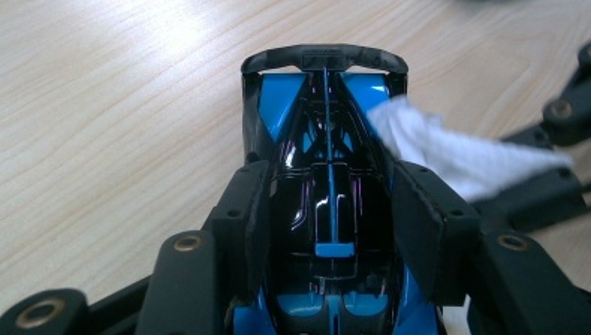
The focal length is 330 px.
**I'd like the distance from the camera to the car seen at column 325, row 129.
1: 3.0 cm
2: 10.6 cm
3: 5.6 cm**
2

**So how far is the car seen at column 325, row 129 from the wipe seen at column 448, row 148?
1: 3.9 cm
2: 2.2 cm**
1

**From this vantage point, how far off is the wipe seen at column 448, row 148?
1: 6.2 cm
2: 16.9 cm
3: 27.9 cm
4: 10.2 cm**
4

